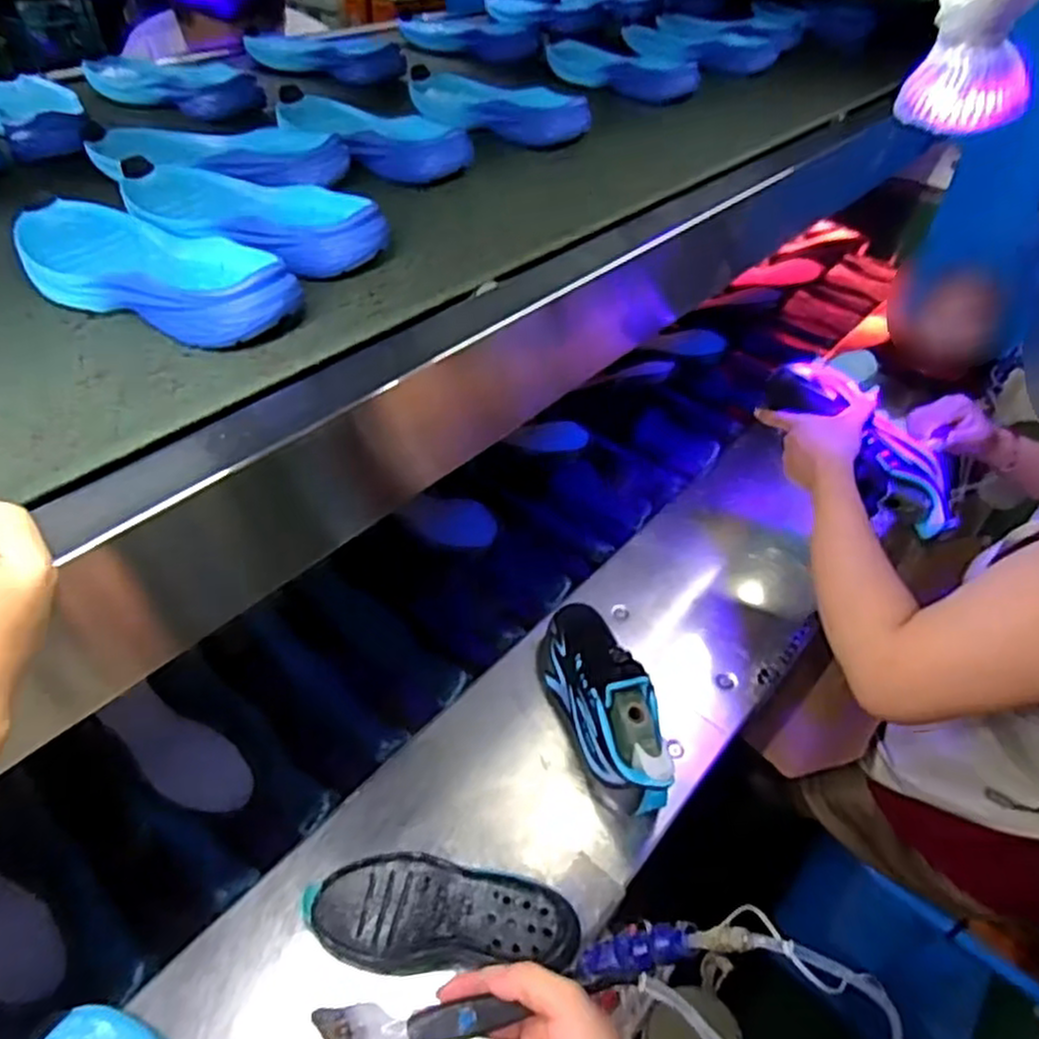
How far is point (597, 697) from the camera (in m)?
0.660
